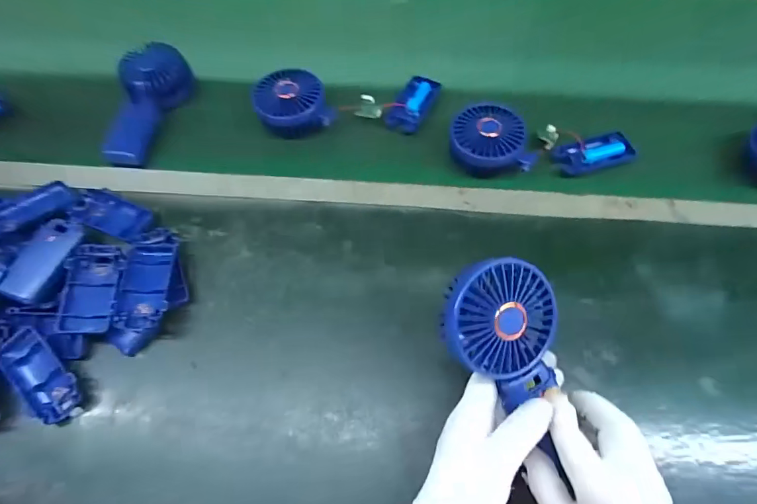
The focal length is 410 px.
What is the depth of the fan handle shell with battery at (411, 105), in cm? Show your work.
Endpoints: (430, 79), (393, 130)
Physical span ≈ 8.3 cm
Span in the image = sqrt((430 - 393)^2 + (130 - 79)^2) = 63 px
Depth = focal length * physical span / span in the image = 410 * 8.3 / 63 = 54.0 cm
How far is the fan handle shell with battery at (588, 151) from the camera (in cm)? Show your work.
Endpoints: (554, 164), (632, 144)
Physical span ≈ 9.8 cm
Span in the image = sqrt((632 - 554)^2 + (164 - 144)^2) = 81 px
Depth = focal length * physical span / span in the image = 410 * 9.8 / 81 = 49.6 cm
